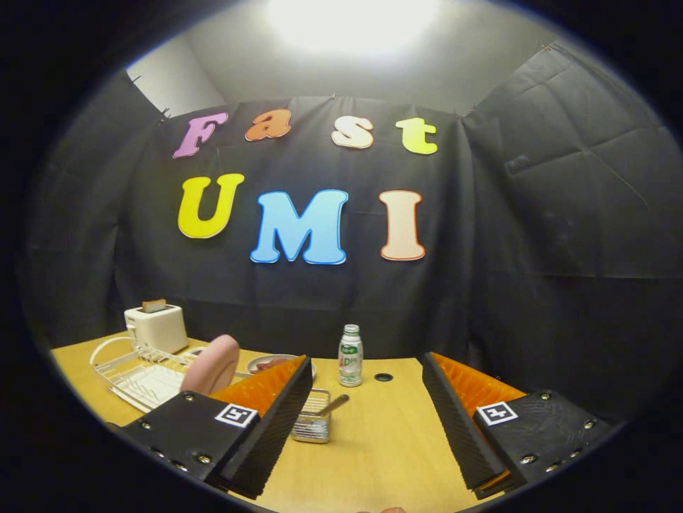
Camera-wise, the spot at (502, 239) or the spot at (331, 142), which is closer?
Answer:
the spot at (502, 239)
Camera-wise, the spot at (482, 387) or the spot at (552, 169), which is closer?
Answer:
the spot at (482, 387)
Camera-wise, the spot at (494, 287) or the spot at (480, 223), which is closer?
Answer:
the spot at (494, 287)
